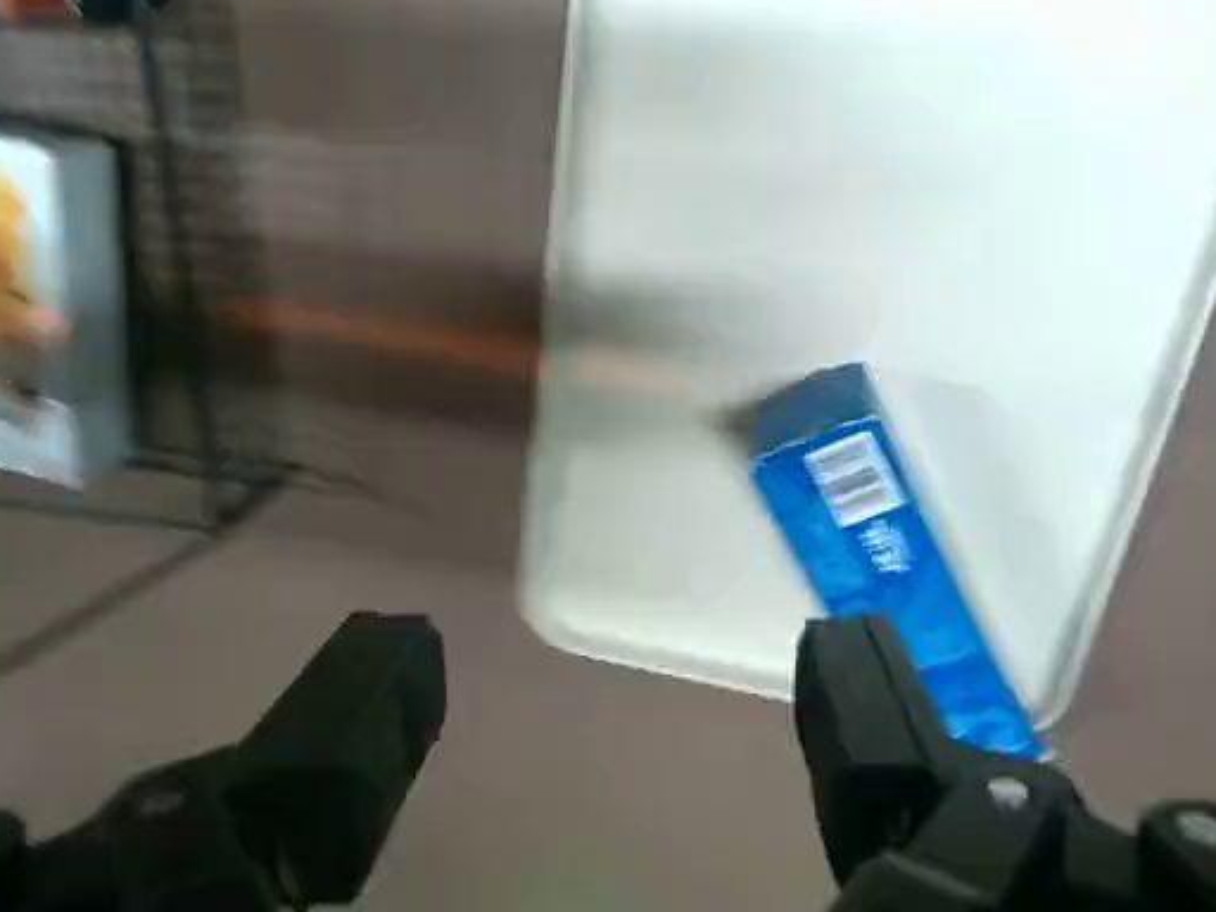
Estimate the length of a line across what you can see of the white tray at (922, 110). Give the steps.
Real size ~ 27.1 cm
Edges: (551, 228), (1206, 311)
Apparent size = sqrt((1206 - 551)**2 + (311 - 228)**2) = 660 px
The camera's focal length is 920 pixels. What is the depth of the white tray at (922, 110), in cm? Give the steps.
Depth = focal length * real size / apparent size = 920 * 27.1 / 660 = 37.8 cm
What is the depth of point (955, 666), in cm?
37.3
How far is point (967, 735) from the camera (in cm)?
38.5
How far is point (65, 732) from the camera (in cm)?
55.5
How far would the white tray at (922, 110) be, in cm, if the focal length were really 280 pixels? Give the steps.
Depth = focal length * real size / apparent size = 280 * 27.1 / 660 = 11.5 cm
